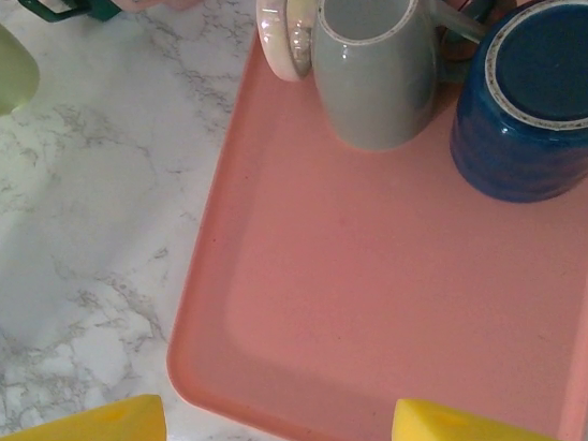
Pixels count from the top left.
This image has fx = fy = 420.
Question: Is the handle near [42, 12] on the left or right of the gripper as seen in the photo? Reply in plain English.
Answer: The answer is left.

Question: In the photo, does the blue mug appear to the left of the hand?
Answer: Nope

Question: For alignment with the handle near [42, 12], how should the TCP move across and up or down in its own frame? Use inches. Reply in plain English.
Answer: The gripper should go 7.6 inches left and 4.3 inches up.

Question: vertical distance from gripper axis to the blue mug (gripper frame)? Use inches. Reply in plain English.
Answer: Moving 1.8 inches up aligns it.

